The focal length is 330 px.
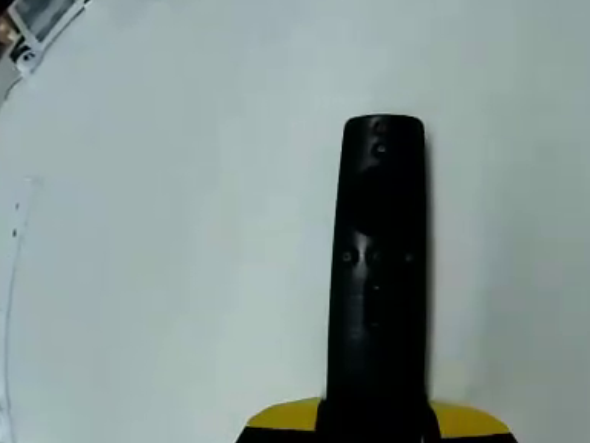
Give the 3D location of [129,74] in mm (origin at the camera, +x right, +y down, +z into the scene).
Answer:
(-161, -132, 250)

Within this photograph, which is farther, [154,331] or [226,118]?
[226,118]

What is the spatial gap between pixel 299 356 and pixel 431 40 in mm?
189

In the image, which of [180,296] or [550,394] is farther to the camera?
[180,296]

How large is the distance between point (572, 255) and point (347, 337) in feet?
0.353

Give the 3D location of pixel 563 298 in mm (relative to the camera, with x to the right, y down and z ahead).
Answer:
(113, 33, 101)

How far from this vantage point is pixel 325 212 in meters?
0.147

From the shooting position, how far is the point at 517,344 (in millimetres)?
103

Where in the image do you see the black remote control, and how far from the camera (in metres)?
(376, 290), 0.107 metres

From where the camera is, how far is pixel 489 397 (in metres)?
0.100

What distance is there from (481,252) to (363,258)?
5.4 centimetres

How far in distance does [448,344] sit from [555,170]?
10.0 centimetres

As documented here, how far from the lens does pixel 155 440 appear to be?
0.141m

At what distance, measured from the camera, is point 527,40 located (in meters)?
0.145

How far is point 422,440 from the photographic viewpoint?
0.083 meters

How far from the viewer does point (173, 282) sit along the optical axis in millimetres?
162

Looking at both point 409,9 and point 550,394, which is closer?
point 550,394

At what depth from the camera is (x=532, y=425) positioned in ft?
0.290
